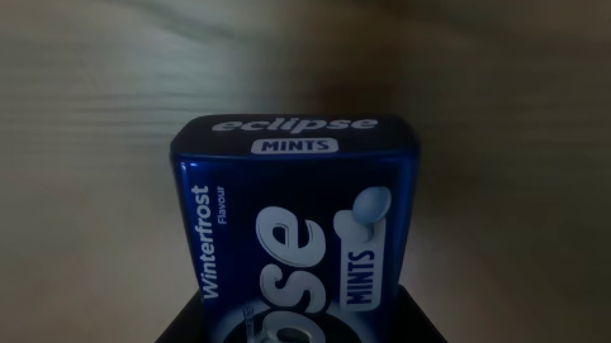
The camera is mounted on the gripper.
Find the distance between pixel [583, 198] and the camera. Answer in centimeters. ~14.8 centimeters
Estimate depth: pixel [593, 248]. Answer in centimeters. ~15.4 centimeters
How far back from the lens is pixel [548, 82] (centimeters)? ~13.7 centimeters
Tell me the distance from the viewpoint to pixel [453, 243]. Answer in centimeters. ~15.6 centimeters
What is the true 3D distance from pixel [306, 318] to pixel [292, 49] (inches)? ~3.7 inches
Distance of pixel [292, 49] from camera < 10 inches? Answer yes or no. Yes
